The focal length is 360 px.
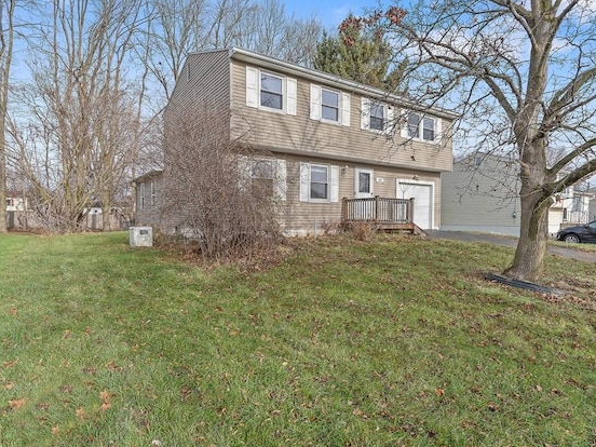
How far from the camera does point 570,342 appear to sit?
393cm

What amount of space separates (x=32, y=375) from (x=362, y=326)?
10.7ft

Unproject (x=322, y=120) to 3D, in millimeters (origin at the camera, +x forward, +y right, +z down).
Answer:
(12451, 852, -3545)

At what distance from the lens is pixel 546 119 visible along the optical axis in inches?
209

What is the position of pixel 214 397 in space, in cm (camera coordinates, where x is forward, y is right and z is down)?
(288, -66, 138)

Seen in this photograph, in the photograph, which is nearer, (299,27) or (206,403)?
(206,403)

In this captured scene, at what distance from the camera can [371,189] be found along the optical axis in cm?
1445

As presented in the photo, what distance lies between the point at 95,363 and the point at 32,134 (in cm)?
1834

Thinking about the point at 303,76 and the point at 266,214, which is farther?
the point at 303,76

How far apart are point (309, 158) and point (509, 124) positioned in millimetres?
7820

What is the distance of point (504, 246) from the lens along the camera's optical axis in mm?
10232

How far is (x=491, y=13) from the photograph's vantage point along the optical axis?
6356 mm

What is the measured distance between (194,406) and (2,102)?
2196cm

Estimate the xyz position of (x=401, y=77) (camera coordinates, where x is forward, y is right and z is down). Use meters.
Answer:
(7.05, 2.04, -2.88)

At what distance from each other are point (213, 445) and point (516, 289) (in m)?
5.39

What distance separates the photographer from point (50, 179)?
58.6 feet

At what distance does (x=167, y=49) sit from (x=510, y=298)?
87.1 feet

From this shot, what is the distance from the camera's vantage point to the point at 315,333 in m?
4.15

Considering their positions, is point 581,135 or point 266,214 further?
point 266,214

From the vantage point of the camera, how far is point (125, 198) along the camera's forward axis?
23.1 meters

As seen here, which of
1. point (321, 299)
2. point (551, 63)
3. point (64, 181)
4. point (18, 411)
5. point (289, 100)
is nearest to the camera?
point (18, 411)

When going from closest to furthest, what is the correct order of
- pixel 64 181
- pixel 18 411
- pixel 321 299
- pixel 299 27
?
1. pixel 18 411
2. pixel 321 299
3. pixel 64 181
4. pixel 299 27

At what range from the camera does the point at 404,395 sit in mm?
2910
